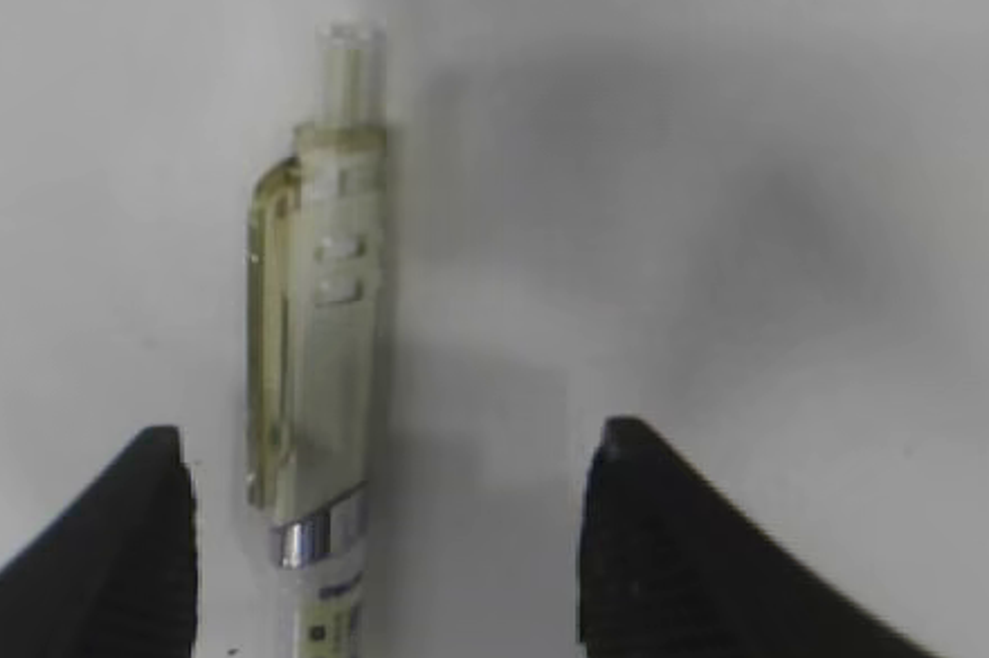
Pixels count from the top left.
Question: How do I reposition the tool tip sideways and up or down so it's aimed at the pen? No need to be exact. Tell me briefly.
Answer: Shift it 7 mm to the left and 7 mm down.

Question: Checking: how far is the pen from my camera right now? No need to be exact. Tell me briefly.
Answer: Maybe 130 mm.

